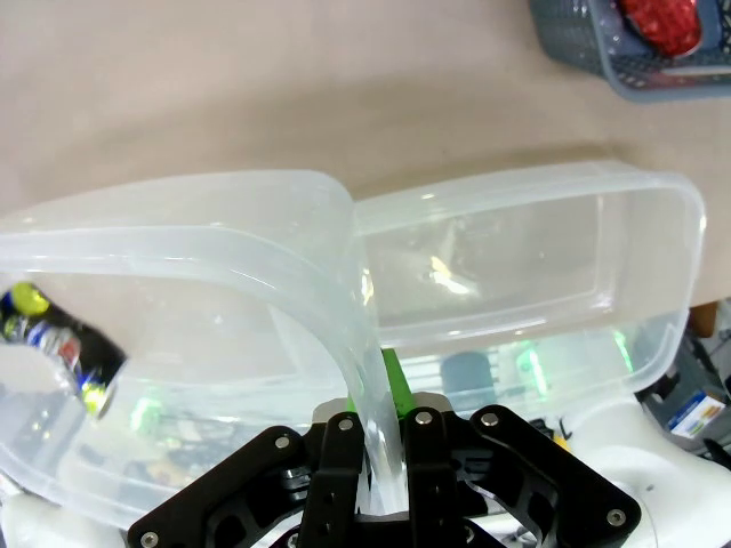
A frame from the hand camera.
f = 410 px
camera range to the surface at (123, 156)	32.3 centimetres
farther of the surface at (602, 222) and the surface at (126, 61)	The surface at (602, 222)
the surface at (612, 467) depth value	37.0 centimetres
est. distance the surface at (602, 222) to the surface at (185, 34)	39.4 centimetres
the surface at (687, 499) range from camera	28.7 centimetres
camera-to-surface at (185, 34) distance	26.6 centimetres
